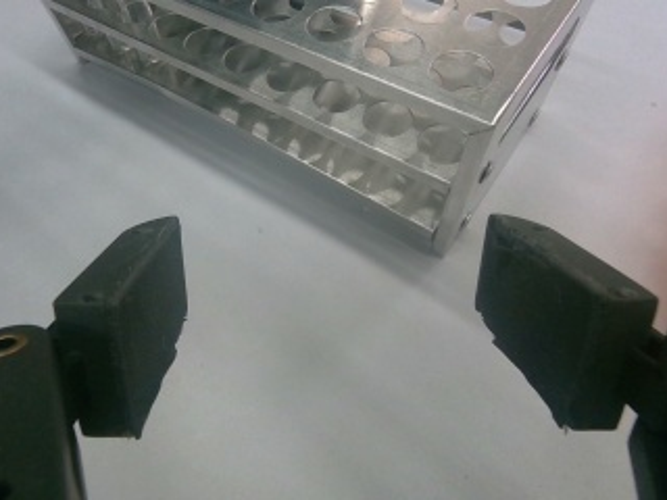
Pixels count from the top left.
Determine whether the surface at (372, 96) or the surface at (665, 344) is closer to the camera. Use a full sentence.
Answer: Measured from the camera, the closer of the surface at (372, 96) and the surface at (665, 344) is the surface at (665, 344).
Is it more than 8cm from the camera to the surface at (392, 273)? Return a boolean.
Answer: True
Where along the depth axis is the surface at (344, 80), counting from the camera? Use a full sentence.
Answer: The camera sees the surface at (344, 80) at a depth of 14.5cm.
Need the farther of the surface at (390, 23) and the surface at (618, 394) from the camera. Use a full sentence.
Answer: Looking at the surface at (390, 23) and the surface at (618, 394), the one further back is the surface at (390, 23).
